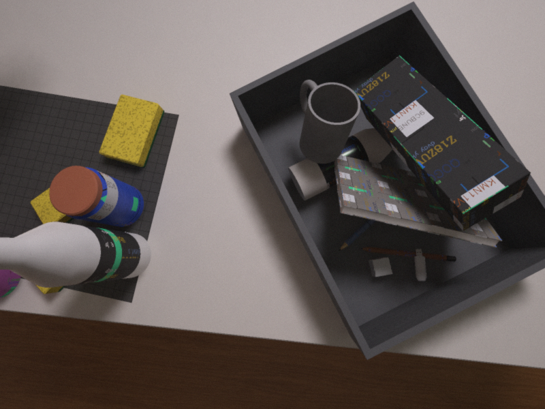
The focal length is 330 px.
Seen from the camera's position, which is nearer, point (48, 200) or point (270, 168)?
point (270, 168)

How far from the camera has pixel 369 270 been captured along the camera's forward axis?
0.536 meters

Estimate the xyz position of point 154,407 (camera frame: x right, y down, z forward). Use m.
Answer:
(-0.500, 0.860, 1.395)

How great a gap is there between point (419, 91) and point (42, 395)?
1840 mm

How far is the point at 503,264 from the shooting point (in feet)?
1.534

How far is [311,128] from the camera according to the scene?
0.427m

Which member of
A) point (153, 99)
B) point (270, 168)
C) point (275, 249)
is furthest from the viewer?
point (153, 99)

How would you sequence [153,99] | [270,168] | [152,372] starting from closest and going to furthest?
1. [270,168]
2. [153,99]
3. [152,372]

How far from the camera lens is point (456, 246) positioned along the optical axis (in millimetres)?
533

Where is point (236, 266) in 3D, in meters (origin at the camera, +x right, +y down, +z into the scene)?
(-0.060, 0.105, 0.553)

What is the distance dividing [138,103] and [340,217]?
40.2 cm

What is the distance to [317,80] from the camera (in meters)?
0.544

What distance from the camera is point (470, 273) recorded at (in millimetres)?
505

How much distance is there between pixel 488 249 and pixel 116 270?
1.873ft

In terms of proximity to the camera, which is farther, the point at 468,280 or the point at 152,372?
the point at 152,372

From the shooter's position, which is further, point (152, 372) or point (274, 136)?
point (152, 372)

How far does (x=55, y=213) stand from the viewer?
557mm

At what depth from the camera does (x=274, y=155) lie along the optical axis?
22.72 inches

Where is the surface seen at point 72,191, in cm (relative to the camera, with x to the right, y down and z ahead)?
(-27.0, -1.8, 44.4)

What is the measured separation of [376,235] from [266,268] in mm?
191

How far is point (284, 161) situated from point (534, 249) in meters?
0.391

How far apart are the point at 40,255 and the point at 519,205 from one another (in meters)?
0.600

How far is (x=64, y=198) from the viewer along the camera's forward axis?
0.444 meters
